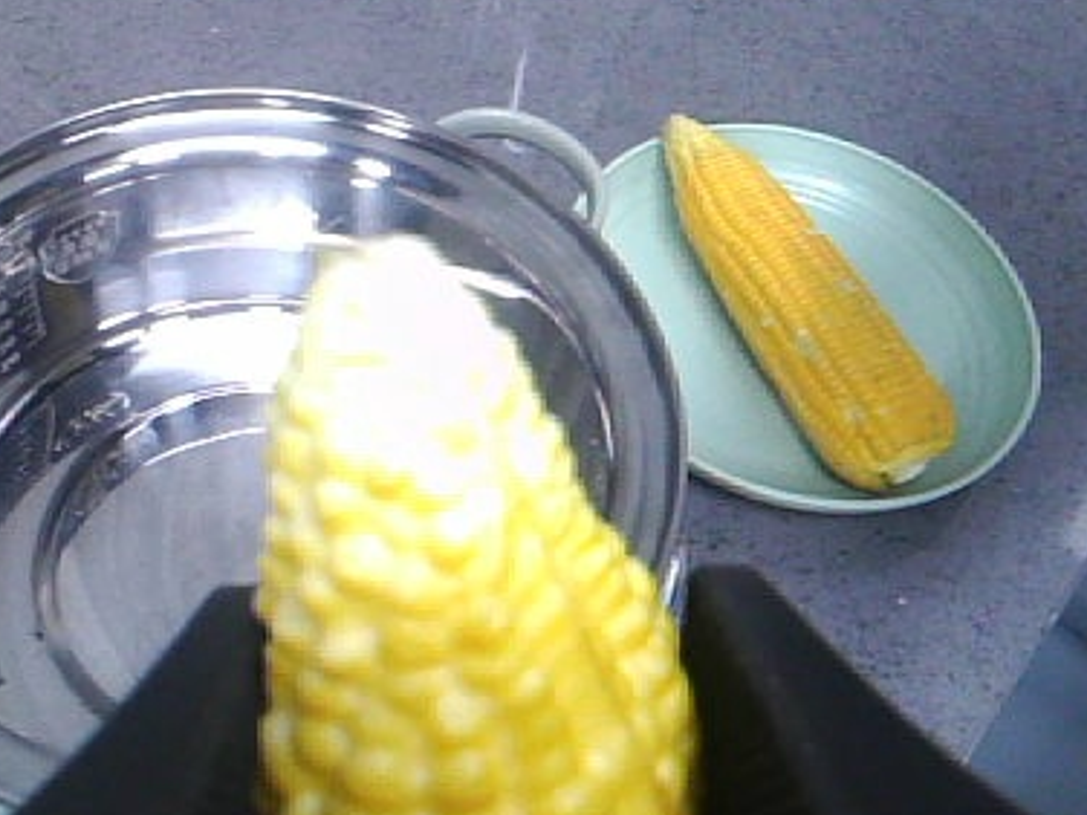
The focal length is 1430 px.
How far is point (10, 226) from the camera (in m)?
0.414
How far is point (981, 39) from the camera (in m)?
0.736
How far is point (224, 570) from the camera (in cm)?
45.6
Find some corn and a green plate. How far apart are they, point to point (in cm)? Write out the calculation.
Corn: pixel (860, 388), depth: about 53.4 cm
Green plate: pixel (929, 258), depth: about 59.9 cm
Difference across the image: about 6.9 cm
Depth difference = 59.9 - 53.4 = 6.5 cm
Total distance = sqrt(difference across the image^2 + depth difference^2) = sqrt(6.9^2 + 6.5^2) = 9.5 cm
